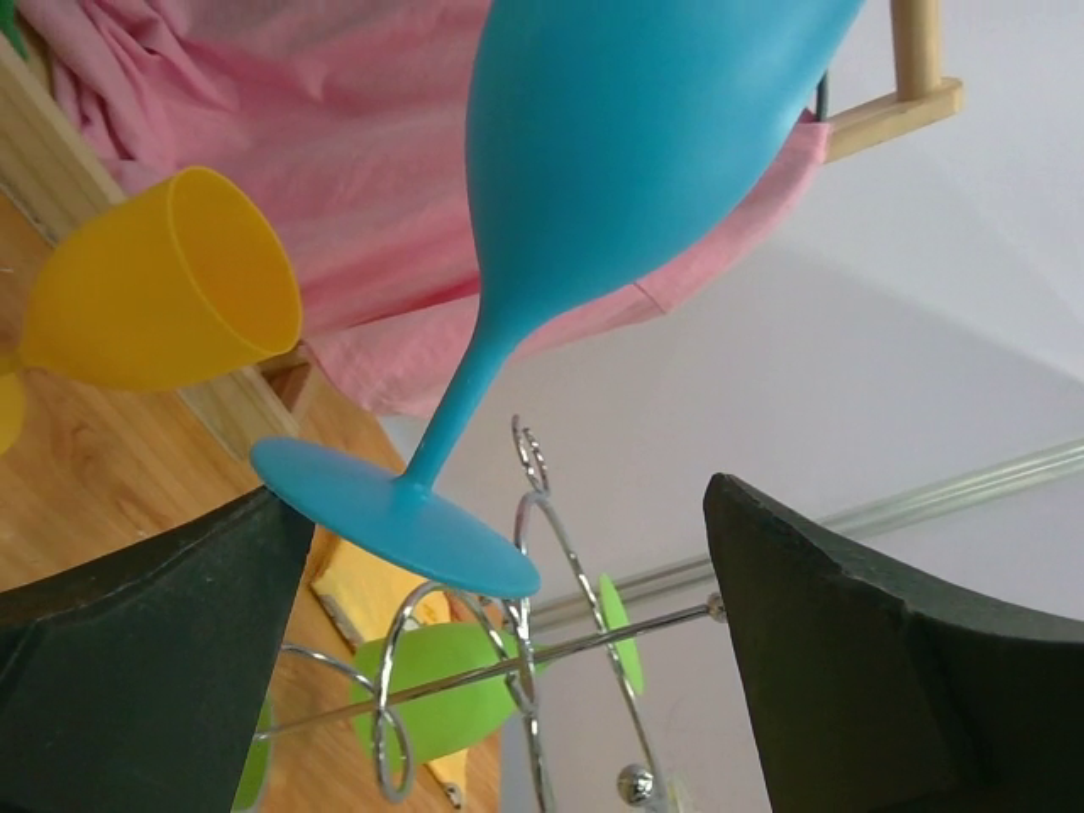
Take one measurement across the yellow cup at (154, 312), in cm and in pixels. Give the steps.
Physical span ~ 7.4 cm
Edges: (117, 207), (181, 385)
Span in pixels = sqrt((181 - 117)**2 + (385 - 207)**2) = 189 px
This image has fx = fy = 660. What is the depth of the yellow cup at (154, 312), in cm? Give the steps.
Distance = focal length * physical span / span in pixels = 660 * 7.4 / 189 = 25.8 cm
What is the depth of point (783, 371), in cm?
79.7
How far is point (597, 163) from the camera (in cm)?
13.9
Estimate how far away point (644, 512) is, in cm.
90.3
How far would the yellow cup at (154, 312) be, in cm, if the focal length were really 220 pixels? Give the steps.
Distance = focal length * physical span / span in pixels = 220 * 7.4 / 189 = 8.6 cm
